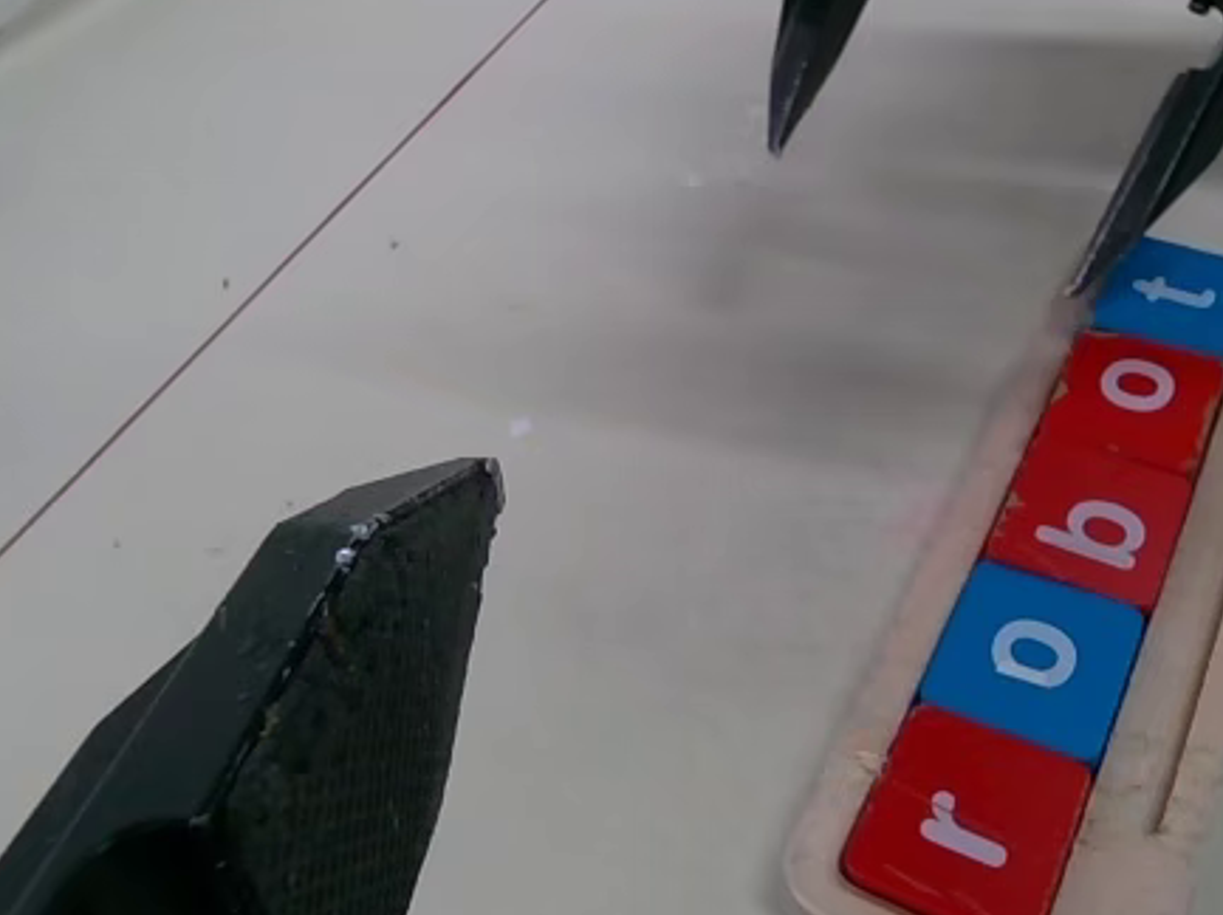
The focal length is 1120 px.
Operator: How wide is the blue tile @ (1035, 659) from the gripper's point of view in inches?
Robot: approx. 1.2 inches
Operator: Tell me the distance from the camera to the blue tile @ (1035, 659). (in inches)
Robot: approx. 7.3 inches
